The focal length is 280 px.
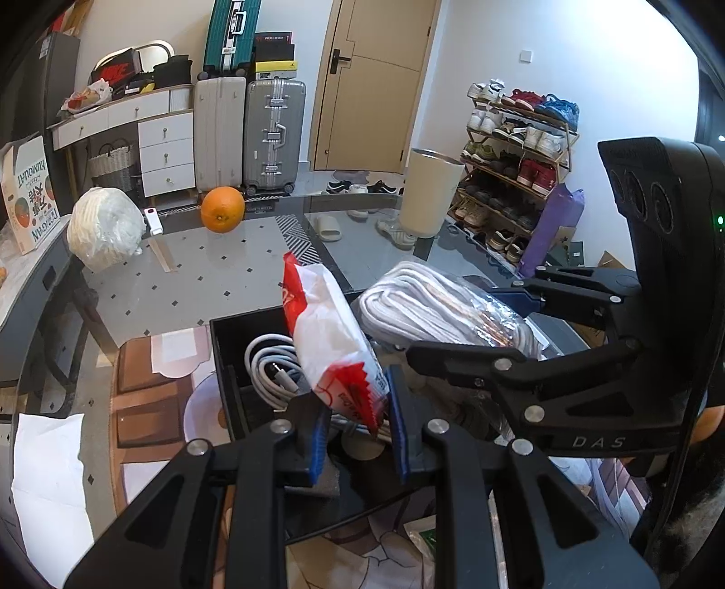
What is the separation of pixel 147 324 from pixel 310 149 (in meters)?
2.165

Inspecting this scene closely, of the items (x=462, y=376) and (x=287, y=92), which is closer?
(x=462, y=376)

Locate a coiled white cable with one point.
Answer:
(272, 371)

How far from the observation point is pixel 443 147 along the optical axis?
1983 millimetres

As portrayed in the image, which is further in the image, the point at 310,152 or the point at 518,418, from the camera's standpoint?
the point at 310,152

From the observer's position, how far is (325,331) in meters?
0.091

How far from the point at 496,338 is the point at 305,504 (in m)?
0.144

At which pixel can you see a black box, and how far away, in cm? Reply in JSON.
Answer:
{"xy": [235, 362], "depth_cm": 15.4}

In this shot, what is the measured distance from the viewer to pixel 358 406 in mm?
87

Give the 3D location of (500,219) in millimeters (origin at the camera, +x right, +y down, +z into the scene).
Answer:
(875, -510, 1537)

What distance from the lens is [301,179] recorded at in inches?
74.51

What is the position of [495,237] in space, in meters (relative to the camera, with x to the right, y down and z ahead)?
(0.800, -0.380, 1.495)

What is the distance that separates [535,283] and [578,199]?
143.0 cm

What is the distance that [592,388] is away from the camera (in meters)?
0.067

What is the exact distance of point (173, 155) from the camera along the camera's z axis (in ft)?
3.811

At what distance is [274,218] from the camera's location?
403 millimetres

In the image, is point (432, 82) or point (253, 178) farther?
point (432, 82)

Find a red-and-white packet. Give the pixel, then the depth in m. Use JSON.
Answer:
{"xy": [326, 331], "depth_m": 0.091}

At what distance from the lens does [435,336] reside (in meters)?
0.136

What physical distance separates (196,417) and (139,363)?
0.079m
